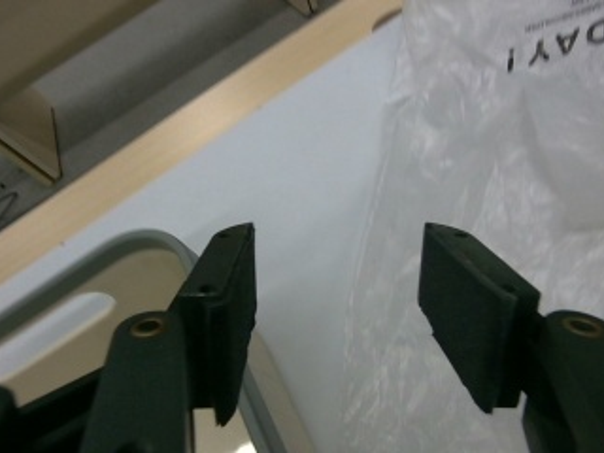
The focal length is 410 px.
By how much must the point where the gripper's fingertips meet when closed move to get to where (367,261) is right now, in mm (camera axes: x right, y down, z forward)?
(27, 13, 123)

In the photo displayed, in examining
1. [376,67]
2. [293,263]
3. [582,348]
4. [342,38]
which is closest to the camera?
[582,348]

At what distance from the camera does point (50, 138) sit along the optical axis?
5.658 ft

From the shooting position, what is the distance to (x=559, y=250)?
204mm

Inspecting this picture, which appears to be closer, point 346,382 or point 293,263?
point 346,382

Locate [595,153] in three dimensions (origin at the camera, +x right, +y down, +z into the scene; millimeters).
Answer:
(163, -40, 224)

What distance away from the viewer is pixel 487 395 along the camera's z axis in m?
0.075

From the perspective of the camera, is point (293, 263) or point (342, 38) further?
point (342, 38)

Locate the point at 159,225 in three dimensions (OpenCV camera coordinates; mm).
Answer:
(-109, -1, 314)

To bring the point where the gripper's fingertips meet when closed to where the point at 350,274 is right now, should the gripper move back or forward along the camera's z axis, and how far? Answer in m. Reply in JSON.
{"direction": "forward", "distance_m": 0.123}

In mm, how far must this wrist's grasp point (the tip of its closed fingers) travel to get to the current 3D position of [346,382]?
118

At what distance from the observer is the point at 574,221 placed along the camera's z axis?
20.9 centimetres

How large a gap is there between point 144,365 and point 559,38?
0.320 meters

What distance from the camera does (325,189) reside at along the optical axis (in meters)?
0.274

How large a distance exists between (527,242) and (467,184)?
0.048 metres

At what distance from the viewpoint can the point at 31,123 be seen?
1.642 meters

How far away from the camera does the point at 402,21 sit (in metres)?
0.334

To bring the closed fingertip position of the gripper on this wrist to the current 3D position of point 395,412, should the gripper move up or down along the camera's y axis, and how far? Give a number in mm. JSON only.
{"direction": "down", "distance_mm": 80}

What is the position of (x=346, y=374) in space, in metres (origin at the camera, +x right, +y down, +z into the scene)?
(0.023, 0.076, 0.209)

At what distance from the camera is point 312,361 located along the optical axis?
21.8cm

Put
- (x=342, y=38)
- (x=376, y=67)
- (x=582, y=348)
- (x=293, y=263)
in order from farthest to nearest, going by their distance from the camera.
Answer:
(x=342, y=38), (x=376, y=67), (x=293, y=263), (x=582, y=348)

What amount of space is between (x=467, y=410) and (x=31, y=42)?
1555mm

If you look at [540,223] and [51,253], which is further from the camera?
[51,253]

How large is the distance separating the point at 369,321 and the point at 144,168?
0.893 ft

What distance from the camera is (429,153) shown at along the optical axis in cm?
26.0

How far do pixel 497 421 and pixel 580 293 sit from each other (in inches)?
2.84

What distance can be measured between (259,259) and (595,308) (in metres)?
0.181
